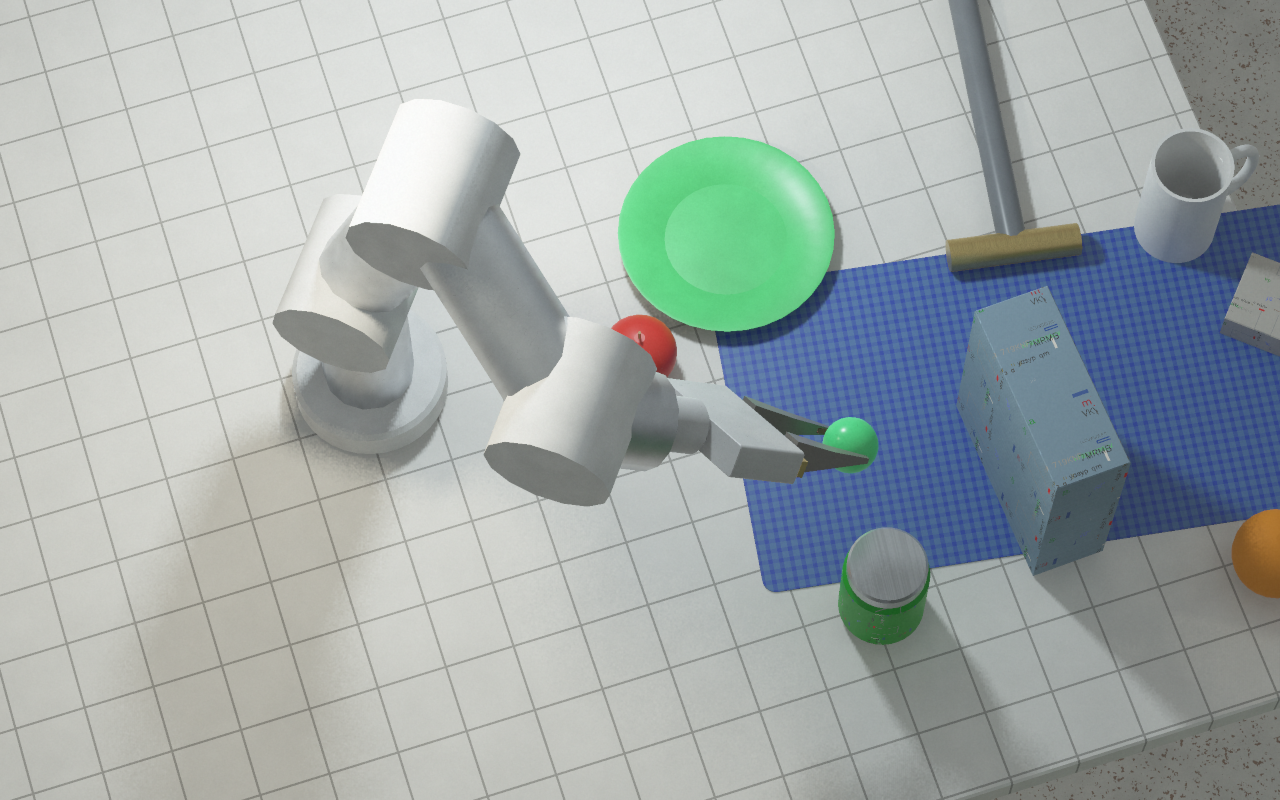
Q: Say the depth of the hammer at (997, 167). (Unit: feet) No need to be exact. Just the number.
A: 10
Q: Can you tell how far the ball at (853, 440) is from the camera in feet? No need to be exact. Just the number.
A: 9
Q: Estimate the distance from the camera to the plate at (726, 233). (Unit: feet) No need to be exact. Just the number.
A: 10
Q: I need to know if the spot at pixel (1045, 340) is closer than 6 ft to the camera.
A: No.
Q: Estimate the distance from the camera to the spot at pixel (894, 604). (Unit: feet) No need to be exact. Just the number.
A: 9
